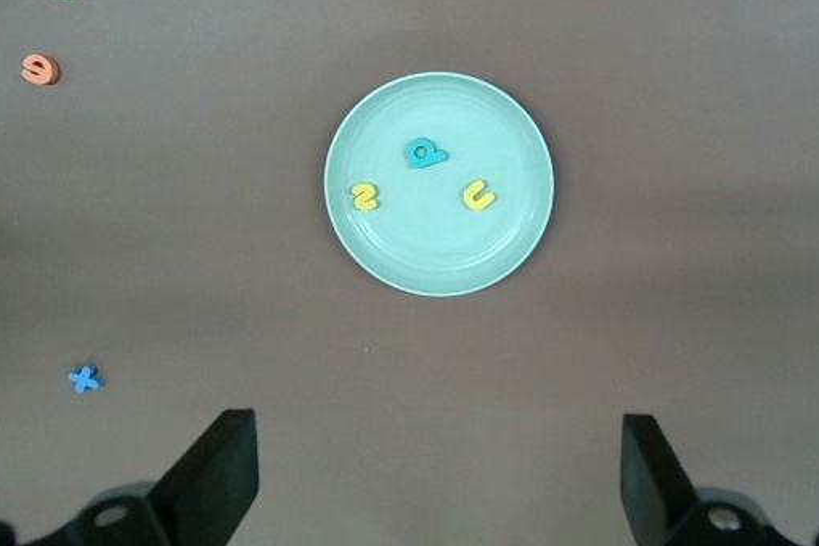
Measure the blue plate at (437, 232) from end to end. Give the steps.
Actual size: about 19.9 cm
Edges: (325, 184), (553, 184)
Size in pixels = 553 - 325 = 228 px
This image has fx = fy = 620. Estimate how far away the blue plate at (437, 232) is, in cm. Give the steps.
Distance from the camera = focal length * actual size / size in pixels = 620 * 19.9 / 228 = 54.1 cm
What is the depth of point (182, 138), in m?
0.559
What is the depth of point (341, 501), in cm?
64.0
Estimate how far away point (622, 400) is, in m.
0.611
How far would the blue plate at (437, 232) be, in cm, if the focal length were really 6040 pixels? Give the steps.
Distance from the camera = focal length * actual size / size in pixels = 6040 * 19.9 / 228 = 527.2 cm
